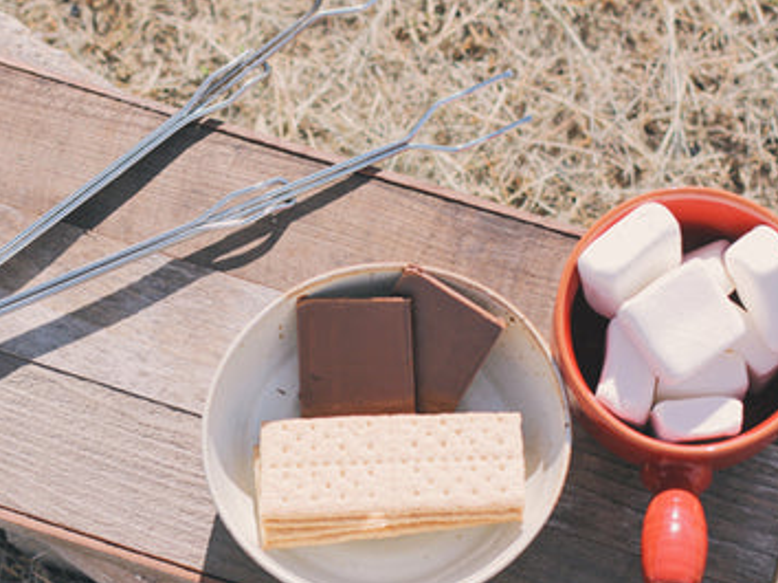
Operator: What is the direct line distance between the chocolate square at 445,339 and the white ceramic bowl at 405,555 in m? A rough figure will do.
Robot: 0.09
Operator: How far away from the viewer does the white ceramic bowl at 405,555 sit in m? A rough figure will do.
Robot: 0.80
